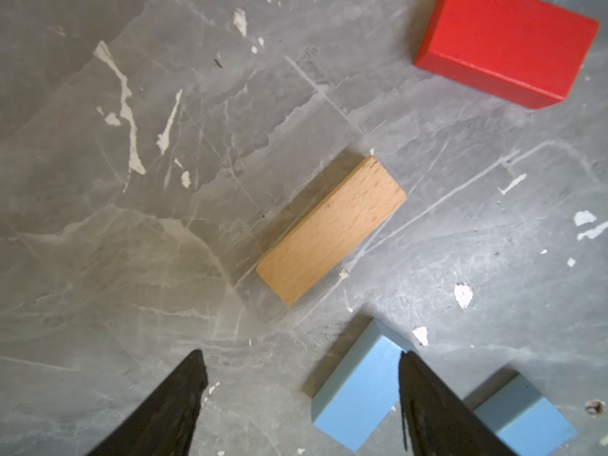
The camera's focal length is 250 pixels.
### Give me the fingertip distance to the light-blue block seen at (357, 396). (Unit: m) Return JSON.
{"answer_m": 0.057}

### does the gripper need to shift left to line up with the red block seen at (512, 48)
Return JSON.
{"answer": false}

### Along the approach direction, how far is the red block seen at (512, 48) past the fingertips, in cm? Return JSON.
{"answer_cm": 5.9}

